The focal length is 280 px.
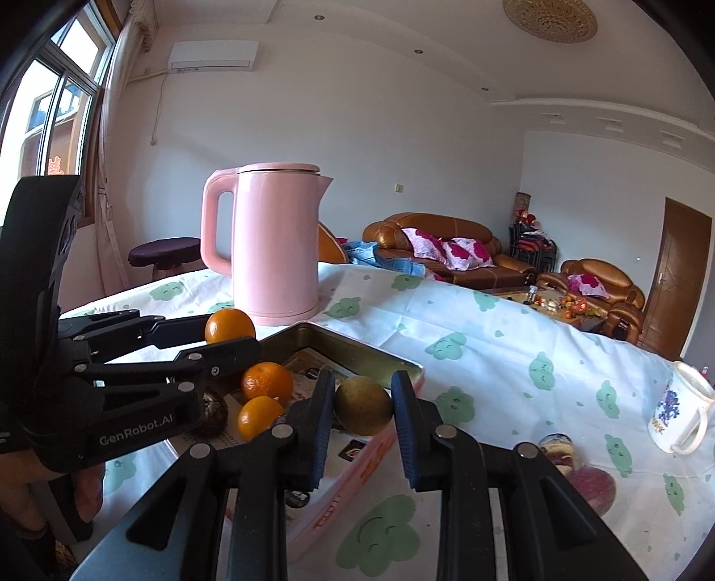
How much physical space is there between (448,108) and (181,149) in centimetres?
304.1

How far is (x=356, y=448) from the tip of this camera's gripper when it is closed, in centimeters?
10.3

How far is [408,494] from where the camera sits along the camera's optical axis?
16.3cm

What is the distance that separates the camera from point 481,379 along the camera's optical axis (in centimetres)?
30.4

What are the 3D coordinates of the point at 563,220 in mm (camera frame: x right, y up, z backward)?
(3065, 1332, -3169)

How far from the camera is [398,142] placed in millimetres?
2574

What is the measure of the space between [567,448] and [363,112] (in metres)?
2.975

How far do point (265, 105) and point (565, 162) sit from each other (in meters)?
4.171

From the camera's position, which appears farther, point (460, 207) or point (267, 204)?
point (460, 207)

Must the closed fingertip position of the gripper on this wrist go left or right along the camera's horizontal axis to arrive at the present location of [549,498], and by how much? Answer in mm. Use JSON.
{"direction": "right", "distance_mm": 49}

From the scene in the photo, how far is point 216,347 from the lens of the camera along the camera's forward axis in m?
0.130

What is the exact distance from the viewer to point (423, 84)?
7.824 ft

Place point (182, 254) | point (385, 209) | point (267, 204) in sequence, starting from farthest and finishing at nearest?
point (385, 209), point (182, 254), point (267, 204)

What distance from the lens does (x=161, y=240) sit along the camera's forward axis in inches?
68.83

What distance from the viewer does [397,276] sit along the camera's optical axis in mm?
465

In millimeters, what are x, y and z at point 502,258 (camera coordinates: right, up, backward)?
(1808, 632, -3139)

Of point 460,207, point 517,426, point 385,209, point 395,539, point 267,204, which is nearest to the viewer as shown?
point 395,539

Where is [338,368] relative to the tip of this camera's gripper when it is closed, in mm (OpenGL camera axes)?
(-26, -30, -168)

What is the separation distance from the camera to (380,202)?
2.748 m

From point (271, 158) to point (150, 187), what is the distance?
1.114m

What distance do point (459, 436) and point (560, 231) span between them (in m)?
4.537

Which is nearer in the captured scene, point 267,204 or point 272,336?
point 272,336

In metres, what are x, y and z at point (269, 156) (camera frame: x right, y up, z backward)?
(-0.804, 1.338, -2.059)

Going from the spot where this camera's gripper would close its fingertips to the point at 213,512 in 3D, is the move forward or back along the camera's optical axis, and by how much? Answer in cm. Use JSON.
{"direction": "back", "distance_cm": 8.1}

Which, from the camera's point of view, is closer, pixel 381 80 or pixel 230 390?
pixel 230 390

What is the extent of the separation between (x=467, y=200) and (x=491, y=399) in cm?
362.2

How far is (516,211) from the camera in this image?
3.707 m
